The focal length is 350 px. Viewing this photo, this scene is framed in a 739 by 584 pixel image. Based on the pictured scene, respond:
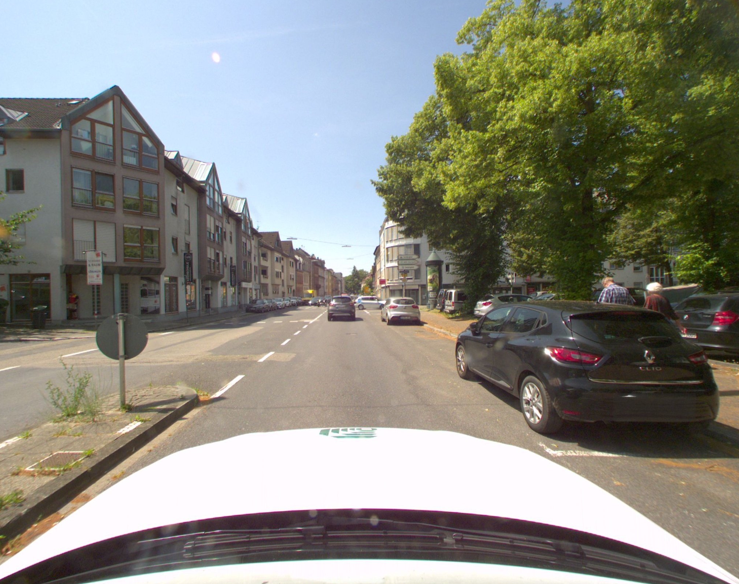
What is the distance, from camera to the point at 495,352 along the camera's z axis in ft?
16.7

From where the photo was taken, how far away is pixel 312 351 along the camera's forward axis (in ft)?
32.0

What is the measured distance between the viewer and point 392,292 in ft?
169

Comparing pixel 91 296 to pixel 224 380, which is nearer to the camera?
pixel 224 380

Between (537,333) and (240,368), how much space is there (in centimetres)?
582

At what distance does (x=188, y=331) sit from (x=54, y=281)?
8.55 m

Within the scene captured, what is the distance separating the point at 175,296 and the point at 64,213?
27.9 feet

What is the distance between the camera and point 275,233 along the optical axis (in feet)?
205

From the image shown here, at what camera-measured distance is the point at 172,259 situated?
2379cm

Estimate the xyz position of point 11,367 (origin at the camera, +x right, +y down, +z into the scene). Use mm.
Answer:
(-8926, 1858, 8171)

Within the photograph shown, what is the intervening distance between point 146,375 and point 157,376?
0.41 m

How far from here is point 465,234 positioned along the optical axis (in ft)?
66.4

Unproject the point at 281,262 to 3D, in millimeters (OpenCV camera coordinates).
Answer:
(-16504, -5496, 64990)

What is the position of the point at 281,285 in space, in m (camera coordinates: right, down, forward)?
(-17.08, -1.15, 66.45)

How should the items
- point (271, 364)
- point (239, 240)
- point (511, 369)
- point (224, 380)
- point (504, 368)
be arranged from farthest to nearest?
point (239, 240)
point (271, 364)
point (224, 380)
point (504, 368)
point (511, 369)

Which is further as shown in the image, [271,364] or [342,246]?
[342,246]

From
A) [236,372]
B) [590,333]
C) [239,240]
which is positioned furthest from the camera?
[239,240]

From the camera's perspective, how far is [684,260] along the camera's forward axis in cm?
1983

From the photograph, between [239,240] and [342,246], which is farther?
[342,246]

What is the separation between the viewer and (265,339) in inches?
496

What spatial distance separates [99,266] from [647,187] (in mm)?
21463

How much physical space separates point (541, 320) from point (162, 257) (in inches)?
889

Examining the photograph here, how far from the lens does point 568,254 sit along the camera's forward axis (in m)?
12.6
